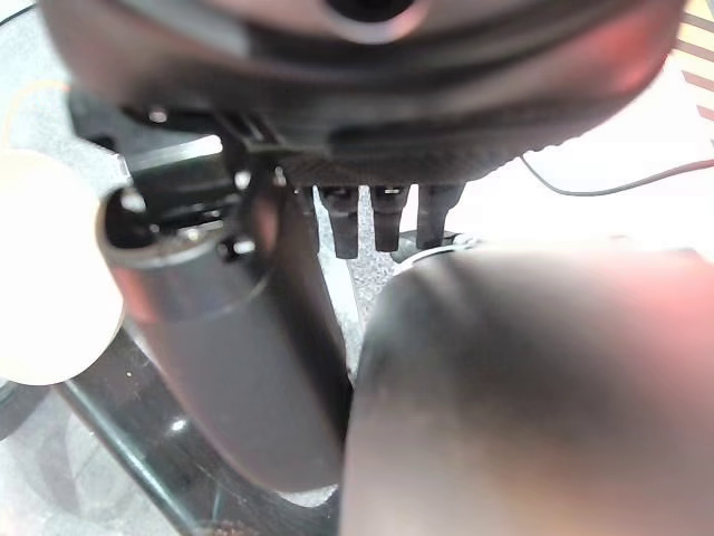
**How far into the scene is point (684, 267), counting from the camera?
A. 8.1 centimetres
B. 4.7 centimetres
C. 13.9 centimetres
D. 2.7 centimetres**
A

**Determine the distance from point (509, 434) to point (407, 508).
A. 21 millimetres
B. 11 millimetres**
A

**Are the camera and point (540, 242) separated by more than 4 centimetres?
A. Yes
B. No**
A

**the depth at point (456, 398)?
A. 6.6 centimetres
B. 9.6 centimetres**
A

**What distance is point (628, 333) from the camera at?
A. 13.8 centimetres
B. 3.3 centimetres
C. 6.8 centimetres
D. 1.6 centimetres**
C

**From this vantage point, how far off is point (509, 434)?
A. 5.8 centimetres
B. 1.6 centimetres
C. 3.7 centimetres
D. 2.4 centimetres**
A

